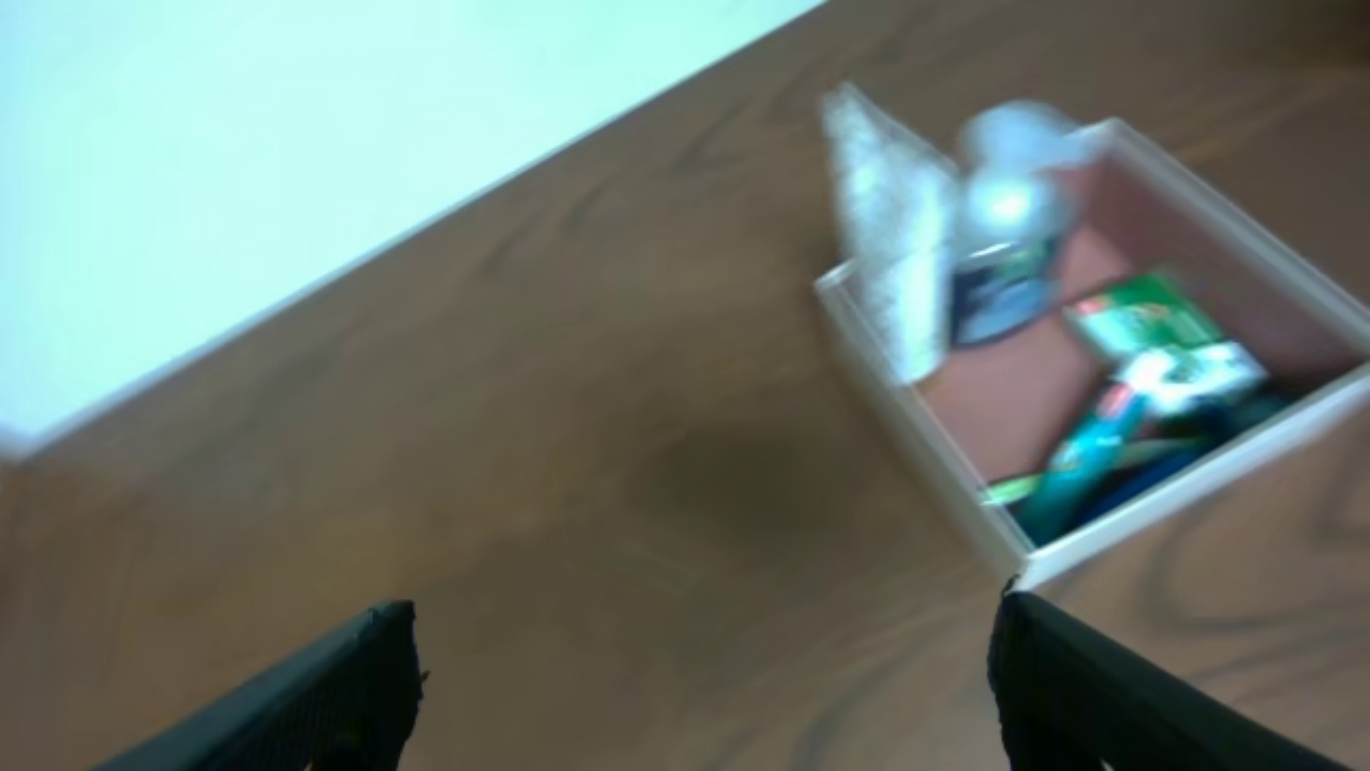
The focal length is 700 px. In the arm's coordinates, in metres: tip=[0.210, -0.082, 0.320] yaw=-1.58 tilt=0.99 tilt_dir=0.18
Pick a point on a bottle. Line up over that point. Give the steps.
Bottle: at (1015, 215)
Spot straight below the gripper: (845, 739)
Gap right in the image: about 0.116 m
Gap up in the image: about 0.234 m
Image right, in the arm's axes = (cos(yaw), sin(yaw)) = (cos(-1.58), sin(-1.58)) = (-0.009, -1.000)
Image up, in the arm's axes = (-sin(yaw), cos(yaw)) = (1.000, -0.009)
Move = gap right * image right + gap up * image up = 0.116 * (-0.009, -1.000) + 0.234 * (1.000, -0.009) = (0.233, -0.118) m
Goal = tip + move = (0.210, -0.082) + (0.233, -0.118) = (0.443, -0.200) m
Distance to move = sqrt(0.233^2 + (-0.118)^2) = 0.261 m
Lined up already (within 0.02 m)? 0.261 >= 0.02, so no
